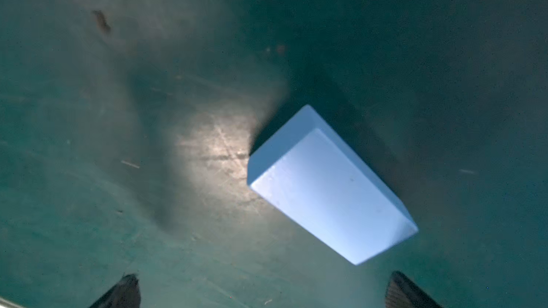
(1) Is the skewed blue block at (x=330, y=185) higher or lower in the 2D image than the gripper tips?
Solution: Higher.
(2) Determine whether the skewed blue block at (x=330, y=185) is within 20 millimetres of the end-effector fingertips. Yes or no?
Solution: No.
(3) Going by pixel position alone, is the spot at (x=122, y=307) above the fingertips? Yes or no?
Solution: No.
